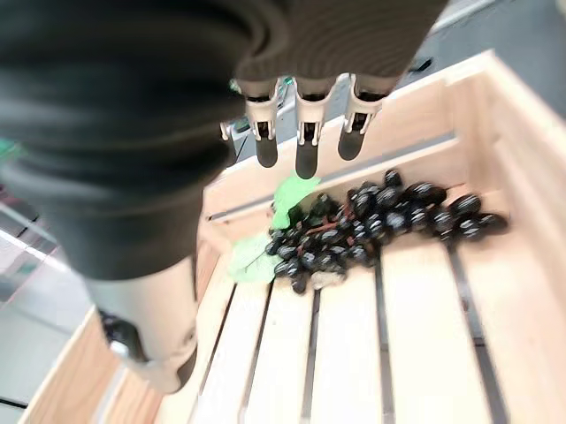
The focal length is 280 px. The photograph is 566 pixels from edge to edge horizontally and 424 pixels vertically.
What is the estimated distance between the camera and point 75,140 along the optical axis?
4.5 cm

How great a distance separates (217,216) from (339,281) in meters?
0.195

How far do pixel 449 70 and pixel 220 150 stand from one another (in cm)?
24.6

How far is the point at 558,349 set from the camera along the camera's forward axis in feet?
0.508

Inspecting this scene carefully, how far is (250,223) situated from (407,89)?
8.91 inches

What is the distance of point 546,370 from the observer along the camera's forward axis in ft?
0.499

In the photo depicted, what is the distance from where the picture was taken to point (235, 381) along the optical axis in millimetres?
275

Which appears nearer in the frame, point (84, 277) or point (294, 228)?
point (84, 277)

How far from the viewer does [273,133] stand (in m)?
0.164

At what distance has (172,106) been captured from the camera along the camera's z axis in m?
0.047

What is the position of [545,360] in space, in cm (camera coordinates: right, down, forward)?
(15.6, 7.7, 15.5)

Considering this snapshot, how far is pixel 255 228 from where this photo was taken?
0.375 meters

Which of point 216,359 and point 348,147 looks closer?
point 348,147

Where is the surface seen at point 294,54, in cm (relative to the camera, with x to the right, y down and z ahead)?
(0.6, -4.0, 6.5)

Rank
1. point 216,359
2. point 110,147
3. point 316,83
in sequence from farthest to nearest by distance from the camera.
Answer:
1. point 216,359
2. point 316,83
3. point 110,147

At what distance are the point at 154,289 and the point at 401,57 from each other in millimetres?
87

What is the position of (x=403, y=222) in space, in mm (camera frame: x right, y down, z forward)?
(120, -3, 251)

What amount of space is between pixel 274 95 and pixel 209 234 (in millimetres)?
289

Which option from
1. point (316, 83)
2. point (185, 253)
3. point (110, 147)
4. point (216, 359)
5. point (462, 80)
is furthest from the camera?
point (216, 359)

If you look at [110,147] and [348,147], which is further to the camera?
[348,147]

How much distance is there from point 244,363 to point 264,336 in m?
0.033

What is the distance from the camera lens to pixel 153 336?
0.072 metres

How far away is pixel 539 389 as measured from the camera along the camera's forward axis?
14.9 cm
